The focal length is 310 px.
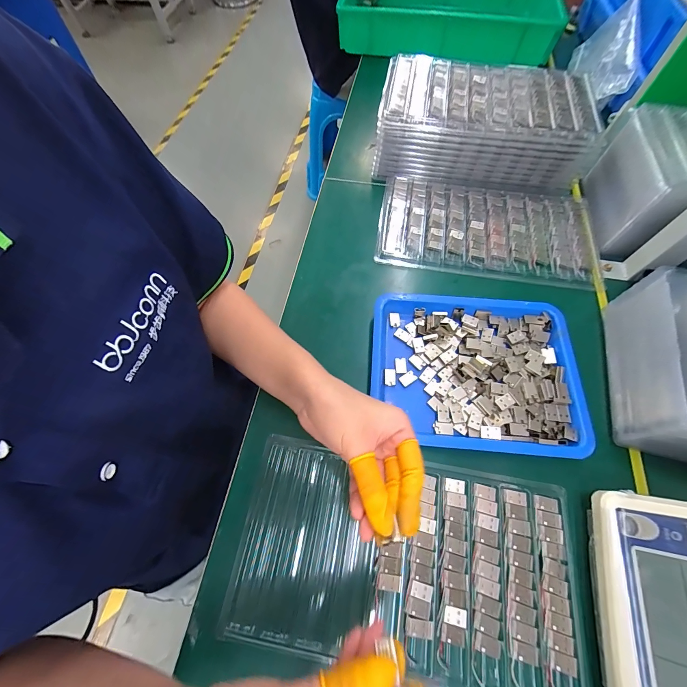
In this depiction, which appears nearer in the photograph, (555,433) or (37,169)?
(37,169)

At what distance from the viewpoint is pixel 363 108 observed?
70.2cm

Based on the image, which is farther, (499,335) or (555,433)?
(499,335)

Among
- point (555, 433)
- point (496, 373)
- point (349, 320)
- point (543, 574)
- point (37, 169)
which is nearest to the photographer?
point (37, 169)

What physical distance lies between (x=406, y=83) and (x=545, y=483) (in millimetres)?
570

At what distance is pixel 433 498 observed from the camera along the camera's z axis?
297 mm

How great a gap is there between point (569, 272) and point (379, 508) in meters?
0.40

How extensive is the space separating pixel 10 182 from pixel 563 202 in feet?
1.94

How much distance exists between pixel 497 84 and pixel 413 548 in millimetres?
611

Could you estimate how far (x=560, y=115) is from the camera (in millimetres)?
413

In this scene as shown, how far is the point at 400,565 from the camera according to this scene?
275mm

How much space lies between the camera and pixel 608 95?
1.649 ft

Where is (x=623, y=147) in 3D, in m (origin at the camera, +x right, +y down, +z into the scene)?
(0.388, -0.271, 0.433)

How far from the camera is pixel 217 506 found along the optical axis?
35.4cm

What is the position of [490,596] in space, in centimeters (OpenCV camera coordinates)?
(12.4, 21.3, 26.3)

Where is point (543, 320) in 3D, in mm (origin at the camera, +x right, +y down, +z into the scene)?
(233, -27, 364)

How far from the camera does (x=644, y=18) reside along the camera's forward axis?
1.511 ft

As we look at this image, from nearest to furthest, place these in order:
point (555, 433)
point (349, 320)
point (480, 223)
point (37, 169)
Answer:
point (37, 169) < point (555, 433) < point (349, 320) < point (480, 223)

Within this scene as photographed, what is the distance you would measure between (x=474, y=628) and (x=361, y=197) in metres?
0.52

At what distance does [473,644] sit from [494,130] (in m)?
0.56

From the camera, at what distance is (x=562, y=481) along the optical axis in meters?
0.31

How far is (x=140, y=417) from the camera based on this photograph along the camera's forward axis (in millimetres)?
209
